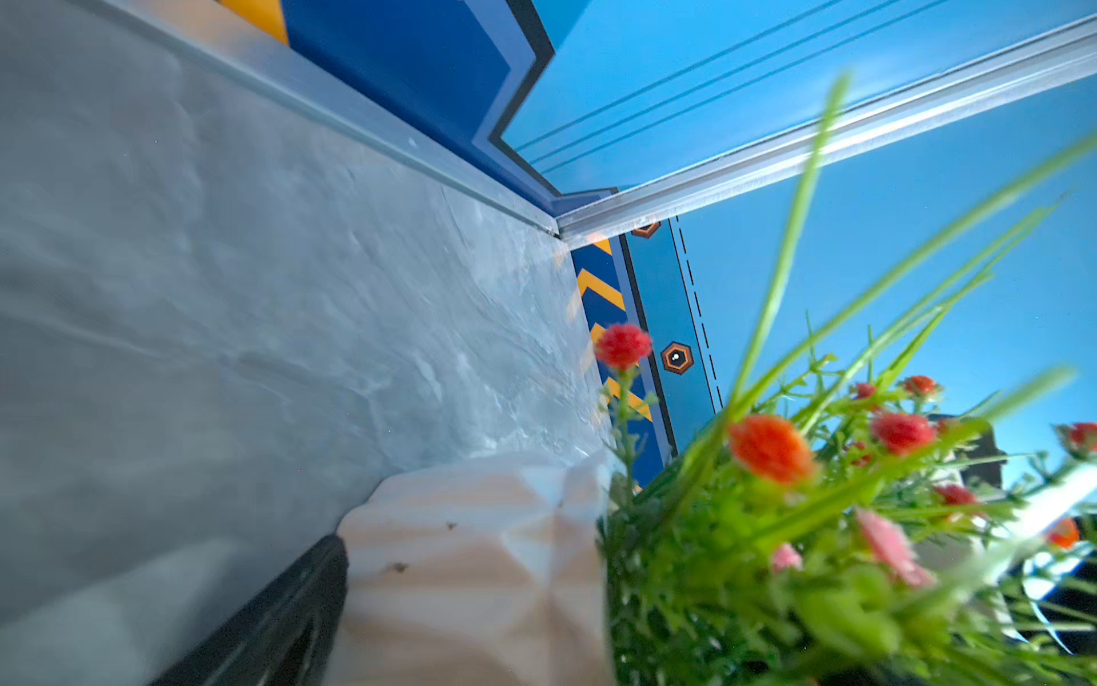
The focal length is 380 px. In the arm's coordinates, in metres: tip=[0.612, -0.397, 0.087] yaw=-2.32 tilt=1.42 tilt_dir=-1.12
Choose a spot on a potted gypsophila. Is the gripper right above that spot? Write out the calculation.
Potted gypsophila: pixel (771, 582)
Spot straight below the gripper: (340, 575)
Gap right in the image ≈ -0.010 m (as if seen from straight overhead; perspective puts the point's pixel right of the landing spot)
Gap up in the image ≈ -0.010 m
Image right, in the arm's axes = (cos(yaw), sin(yaw)) = (cos(-2.32), sin(-2.32)) = (-0.681, -0.732)
Image up, in the arm's axes = (-sin(yaw), cos(yaw)) = (0.732, -0.681)
Move = gap right * image right + gap up * image up = -0.010 * (-0.681, -0.732) + (-0.010) * (0.732, -0.681) = (-0.001, 0.014) m
Target = tip + move = (0.612, -0.397) + (-0.001, 0.014) = (0.611, -0.383) m
Distance to move = sqrt((-0.001)^2 + 0.014^2) = 0.014 m
Lined up (within 0.02 m)? 0.014 < 0.02, so yes
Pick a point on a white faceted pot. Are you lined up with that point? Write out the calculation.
White faceted pot: pixel (420, 632)
Spot straight below the gripper: (340, 575)
Gap right in the image ≈ -0.010 m (as if seen from straight overhead; perspective puts the point's pixel right of the landing spot)
Gap up in the image ≈ -0.015 m
Image right, in the arm's axes = (cos(yaw), sin(yaw)) = (cos(-2.32), sin(-2.32)) = (-0.681, -0.732)
Image up, in the arm's axes = (-sin(yaw), cos(yaw)) = (0.732, -0.681)
Move = gap right * image right + gap up * image up = -0.010 * (-0.681, -0.732) + (-0.015) * (0.732, -0.681) = (-0.004, 0.018) m
Target = tip + move = (0.612, -0.397) + (-0.004, 0.018) = (0.608, -0.379) m
Distance to move = sqrt((-0.004)^2 + 0.018^2) = 0.018 m
Lined up (within 0.02 m)? 0.018 < 0.02, so yes
